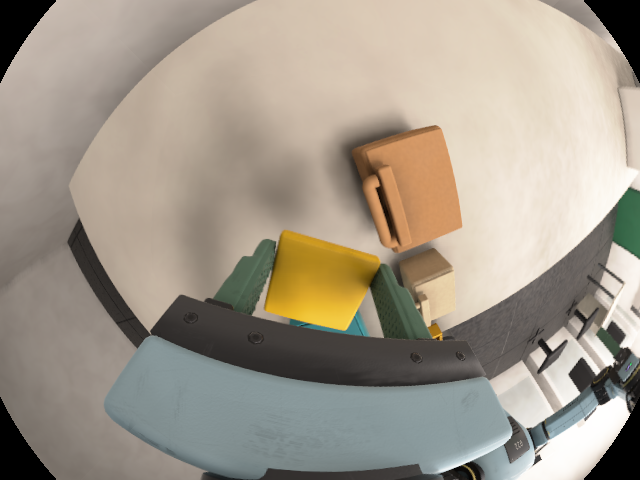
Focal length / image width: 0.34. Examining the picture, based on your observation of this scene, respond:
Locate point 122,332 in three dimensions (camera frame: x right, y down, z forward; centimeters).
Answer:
(-269.9, 126.4, 184.9)

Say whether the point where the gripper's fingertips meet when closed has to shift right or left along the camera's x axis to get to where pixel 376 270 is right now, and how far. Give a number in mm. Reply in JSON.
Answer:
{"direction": "right", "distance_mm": 35}

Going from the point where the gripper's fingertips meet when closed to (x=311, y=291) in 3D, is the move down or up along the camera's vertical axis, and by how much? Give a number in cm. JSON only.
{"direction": "down", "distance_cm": 1.9}

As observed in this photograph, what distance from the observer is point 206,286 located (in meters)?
0.37

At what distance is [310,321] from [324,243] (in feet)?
0.22

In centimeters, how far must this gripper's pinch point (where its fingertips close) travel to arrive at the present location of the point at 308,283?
1.8

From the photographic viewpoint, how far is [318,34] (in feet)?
0.67

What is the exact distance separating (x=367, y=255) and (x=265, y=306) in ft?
0.28

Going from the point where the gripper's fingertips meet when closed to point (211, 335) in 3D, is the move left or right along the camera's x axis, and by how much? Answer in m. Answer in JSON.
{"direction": "left", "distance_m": 0.033}

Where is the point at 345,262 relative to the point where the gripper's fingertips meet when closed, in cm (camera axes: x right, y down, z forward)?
(1.3, -0.2, -1.2)

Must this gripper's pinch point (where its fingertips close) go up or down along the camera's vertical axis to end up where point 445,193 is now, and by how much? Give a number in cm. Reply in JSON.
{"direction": "up", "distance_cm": 6.9}

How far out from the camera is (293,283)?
147mm

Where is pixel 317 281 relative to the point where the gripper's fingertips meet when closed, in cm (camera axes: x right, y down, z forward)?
(-0.5, 1.1, -0.6)

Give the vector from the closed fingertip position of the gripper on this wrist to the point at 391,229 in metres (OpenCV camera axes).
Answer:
(0.076, -0.029, 0.077)

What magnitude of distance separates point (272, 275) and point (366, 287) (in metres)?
0.07

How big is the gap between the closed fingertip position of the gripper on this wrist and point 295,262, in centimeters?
2.3

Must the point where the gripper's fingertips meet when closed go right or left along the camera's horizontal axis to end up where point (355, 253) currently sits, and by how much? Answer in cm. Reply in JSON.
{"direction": "right", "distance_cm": 2.0}

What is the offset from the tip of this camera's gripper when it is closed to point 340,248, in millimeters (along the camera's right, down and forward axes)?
(10, -12, -13)

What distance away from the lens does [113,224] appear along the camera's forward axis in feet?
1.06

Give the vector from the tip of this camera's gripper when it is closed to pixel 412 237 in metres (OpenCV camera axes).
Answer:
(0.102, -0.020, 0.079)
